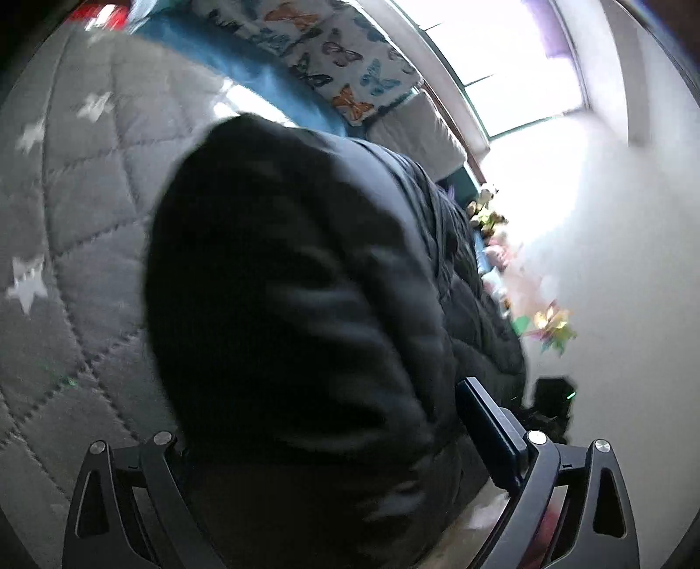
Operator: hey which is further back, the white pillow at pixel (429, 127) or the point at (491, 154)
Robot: Probably the point at (491, 154).
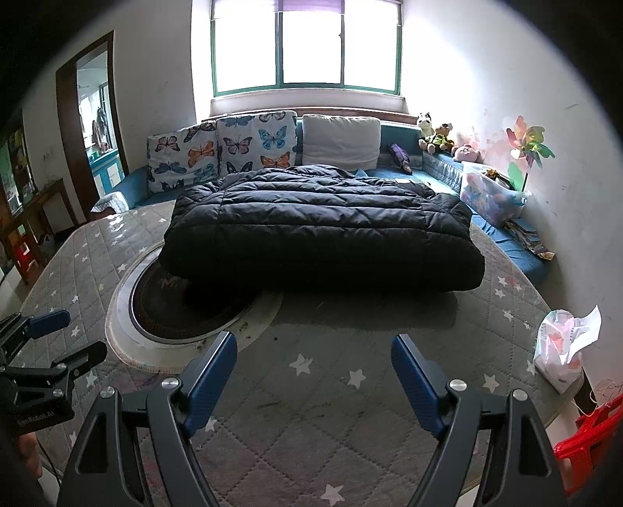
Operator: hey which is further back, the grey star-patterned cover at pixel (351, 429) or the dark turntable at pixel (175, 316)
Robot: Probably the dark turntable.
